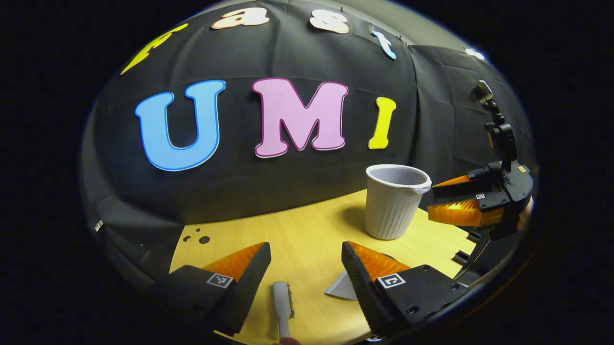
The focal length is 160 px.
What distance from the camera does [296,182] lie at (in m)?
0.566

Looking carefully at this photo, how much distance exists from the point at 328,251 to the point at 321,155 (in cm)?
37.4

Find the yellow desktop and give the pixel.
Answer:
[307,225]

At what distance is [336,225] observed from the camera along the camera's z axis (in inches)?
20.87

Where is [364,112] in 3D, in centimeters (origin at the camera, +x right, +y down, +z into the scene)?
(23.4, -28.9, 54.3)

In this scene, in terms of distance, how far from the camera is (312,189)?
23.85 inches

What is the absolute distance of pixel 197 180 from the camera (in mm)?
421

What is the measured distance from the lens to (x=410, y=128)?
0.690 metres

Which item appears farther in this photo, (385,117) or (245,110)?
(385,117)

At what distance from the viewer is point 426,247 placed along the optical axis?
0.336 m

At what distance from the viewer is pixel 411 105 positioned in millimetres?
630

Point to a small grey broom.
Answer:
[282, 306]

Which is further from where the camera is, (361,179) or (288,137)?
(361,179)

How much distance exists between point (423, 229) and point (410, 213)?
0.599ft

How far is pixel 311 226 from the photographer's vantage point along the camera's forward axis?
1.758 feet

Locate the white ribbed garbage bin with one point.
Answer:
[394, 201]

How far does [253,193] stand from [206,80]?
462 millimetres

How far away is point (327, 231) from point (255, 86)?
1.929ft

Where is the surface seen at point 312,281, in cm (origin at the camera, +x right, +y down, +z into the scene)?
(1.4, 30.1, 29.6)

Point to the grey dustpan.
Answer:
(341, 289)
